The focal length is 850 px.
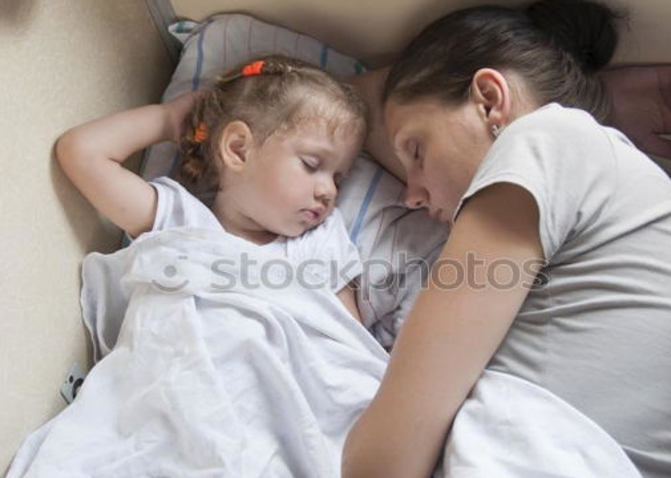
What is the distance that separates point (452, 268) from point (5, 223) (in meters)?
0.57

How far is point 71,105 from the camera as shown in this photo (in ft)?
3.84

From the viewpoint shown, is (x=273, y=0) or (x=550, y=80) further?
(x=273, y=0)

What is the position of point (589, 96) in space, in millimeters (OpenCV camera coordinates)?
(326, -183, 1096)

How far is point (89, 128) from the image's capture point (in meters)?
1.16

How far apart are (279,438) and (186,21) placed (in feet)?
2.18

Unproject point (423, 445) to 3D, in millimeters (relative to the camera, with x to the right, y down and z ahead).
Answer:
(81, 192, 782)

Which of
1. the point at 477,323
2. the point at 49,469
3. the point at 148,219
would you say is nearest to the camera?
the point at 477,323

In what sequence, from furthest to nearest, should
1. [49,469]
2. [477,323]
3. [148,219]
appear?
[148,219] > [49,469] > [477,323]

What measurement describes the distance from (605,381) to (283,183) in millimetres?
563

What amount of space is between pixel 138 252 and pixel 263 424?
0.30m

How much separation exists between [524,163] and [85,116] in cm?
69

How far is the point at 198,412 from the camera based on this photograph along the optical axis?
1008 millimetres

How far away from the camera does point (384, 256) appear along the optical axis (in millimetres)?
1258

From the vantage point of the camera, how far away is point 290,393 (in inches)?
41.2

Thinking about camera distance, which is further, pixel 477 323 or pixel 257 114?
pixel 257 114

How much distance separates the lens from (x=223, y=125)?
1232 mm

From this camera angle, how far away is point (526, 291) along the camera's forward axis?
78 cm

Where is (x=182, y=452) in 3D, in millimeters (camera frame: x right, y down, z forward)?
(-181, 252, 1000)

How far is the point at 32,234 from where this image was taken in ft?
3.55

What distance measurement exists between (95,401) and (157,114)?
426 millimetres

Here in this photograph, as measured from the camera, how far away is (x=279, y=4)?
1.27 meters
